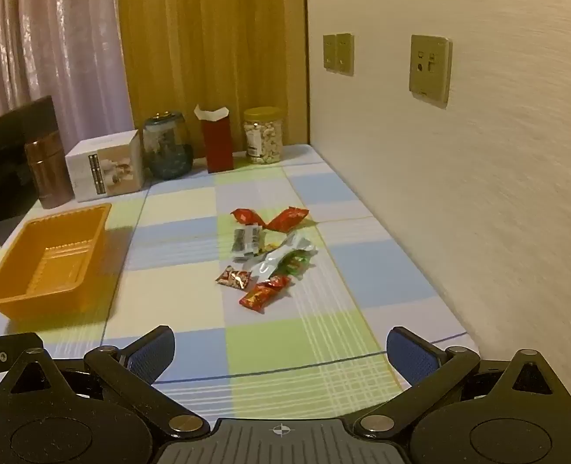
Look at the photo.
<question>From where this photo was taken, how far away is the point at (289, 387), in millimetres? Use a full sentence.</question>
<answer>The distance from the camera to the point at (289, 387) is 318 mm.</answer>
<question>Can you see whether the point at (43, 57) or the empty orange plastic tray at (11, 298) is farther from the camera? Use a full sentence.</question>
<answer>As for the point at (43, 57) and the empty orange plastic tray at (11, 298), the farther away is the point at (43, 57).</answer>
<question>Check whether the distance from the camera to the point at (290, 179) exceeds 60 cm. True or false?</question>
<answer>True.</answer>
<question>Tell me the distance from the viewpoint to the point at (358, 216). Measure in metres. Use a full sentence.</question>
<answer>The z-distance from the camera to the point at (358, 216) is 0.610 m.</answer>
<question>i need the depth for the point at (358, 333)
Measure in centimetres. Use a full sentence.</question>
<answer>Seen from the camera, the point at (358, 333) lies at a depth of 37.5 cm.</answer>
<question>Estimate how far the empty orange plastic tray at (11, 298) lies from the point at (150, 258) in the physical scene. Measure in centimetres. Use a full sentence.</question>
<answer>The empty orange plastic tray at (11, 298) lies at a distance from the point at (150, 258) of about 25.0 cm.</answer>
